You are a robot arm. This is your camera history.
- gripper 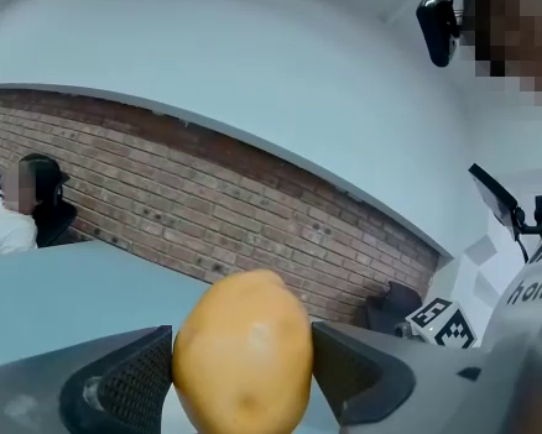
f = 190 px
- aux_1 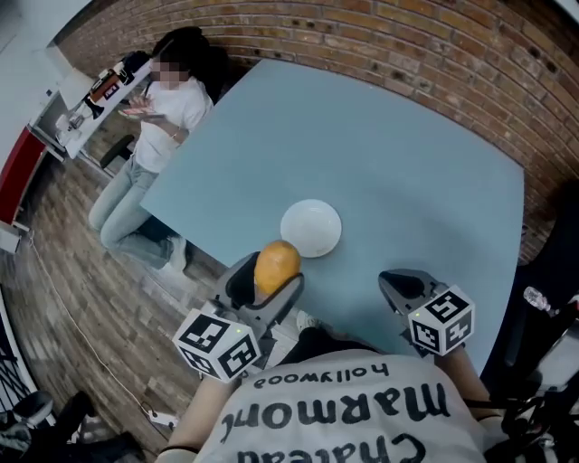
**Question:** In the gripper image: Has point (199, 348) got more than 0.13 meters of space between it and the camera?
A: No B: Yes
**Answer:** A

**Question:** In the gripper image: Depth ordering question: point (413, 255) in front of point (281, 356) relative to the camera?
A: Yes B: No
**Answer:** B

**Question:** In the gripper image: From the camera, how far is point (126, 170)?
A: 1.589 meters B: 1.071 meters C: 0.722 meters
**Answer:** C

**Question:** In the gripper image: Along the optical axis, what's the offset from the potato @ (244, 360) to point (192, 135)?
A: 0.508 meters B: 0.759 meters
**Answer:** B

